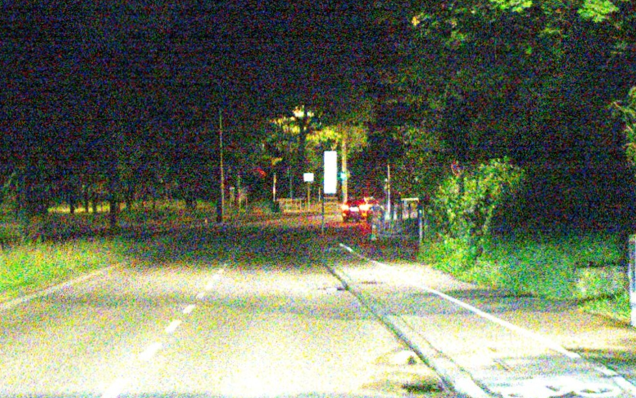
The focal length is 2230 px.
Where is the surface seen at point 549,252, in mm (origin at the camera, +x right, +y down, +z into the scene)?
(4230, 969, 40777)

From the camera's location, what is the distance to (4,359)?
2243cm

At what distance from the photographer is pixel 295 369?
21.8 meters

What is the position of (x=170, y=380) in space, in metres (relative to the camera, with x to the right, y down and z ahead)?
(-1.34, 1.63, 20.12)

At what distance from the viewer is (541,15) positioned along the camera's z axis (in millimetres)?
29376

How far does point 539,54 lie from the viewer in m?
31.6

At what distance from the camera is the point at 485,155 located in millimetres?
53486

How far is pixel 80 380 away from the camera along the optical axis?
65.3 ft

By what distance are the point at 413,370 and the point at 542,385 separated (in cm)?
285

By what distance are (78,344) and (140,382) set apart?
5.24 meters

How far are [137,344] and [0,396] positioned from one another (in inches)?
267

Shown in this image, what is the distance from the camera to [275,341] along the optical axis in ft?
86.6

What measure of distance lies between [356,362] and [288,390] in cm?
379

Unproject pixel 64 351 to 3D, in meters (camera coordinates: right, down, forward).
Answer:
(-2.72, 1.62, 23.78)

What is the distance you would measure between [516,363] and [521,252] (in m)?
20.7

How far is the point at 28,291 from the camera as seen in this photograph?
125 feet

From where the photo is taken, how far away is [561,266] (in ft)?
134
